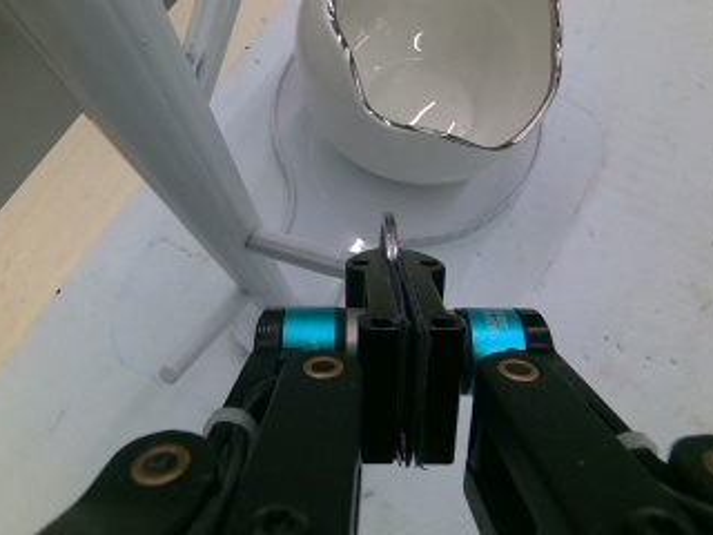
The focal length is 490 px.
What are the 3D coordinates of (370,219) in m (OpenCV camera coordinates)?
(0.008, -0.028, 0.281)

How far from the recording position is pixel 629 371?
0.277 m

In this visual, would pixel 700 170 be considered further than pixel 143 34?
Yes

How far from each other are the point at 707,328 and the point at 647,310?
0.115 feet

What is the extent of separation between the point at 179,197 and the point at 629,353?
26.9 centimetres

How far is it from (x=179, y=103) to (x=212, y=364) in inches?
8.43

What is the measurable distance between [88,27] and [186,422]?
0.790 ft

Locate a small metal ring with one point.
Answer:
[388,235]

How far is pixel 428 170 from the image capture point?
0.234m

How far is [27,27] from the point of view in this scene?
5.9 centimetres

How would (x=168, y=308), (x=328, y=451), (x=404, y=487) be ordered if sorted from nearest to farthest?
(x=328, y=451) < (x=404, y=487) < (x=168, y=308)

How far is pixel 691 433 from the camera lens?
0.883ft

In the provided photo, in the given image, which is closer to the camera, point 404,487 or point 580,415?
point 580,415

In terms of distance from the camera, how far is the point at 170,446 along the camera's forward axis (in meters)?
0.058

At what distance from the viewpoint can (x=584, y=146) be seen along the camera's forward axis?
0.314 meters

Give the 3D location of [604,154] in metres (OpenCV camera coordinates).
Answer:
(0.159, -0.072, 0.313)

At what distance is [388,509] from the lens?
0.835ft

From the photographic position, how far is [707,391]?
275 millimetres
